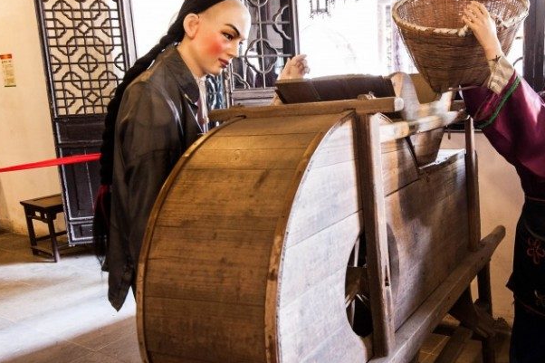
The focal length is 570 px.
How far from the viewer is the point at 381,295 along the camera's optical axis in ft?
5.70

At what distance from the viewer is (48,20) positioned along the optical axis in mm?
6446

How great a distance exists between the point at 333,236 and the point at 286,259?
26cm

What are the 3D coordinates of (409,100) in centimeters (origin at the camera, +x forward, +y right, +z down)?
(208, 50, -30)

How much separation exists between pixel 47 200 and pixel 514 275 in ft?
17.1

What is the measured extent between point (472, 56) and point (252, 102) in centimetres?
322

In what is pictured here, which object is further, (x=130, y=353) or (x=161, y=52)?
(x=130, y=353)

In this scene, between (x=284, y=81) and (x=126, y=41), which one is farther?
(x=126, y=41)

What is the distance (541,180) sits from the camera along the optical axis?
248 cm

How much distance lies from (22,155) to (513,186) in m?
5.87

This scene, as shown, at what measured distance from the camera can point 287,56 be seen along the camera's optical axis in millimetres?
5124

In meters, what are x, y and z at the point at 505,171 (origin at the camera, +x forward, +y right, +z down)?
(3.70, 1.54, -0.06)

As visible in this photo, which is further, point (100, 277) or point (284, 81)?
point (100, 277)

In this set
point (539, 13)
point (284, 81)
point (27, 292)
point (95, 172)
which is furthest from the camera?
point (95, 172)

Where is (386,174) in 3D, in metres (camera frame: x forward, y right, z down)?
(1.91, 0.38, -0.02)

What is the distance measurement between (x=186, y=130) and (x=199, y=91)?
155 mm

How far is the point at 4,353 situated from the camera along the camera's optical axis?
4.07 metres

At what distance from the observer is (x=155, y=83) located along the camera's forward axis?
1.98 meters

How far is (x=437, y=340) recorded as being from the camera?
149 inches

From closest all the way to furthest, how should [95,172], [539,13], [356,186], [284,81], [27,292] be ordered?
[356,186], [284,81], [539,13], [27,292], [95,172]

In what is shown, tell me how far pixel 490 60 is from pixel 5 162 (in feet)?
22.9

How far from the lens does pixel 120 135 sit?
1986 millimetres

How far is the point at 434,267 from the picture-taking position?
7.66 ft
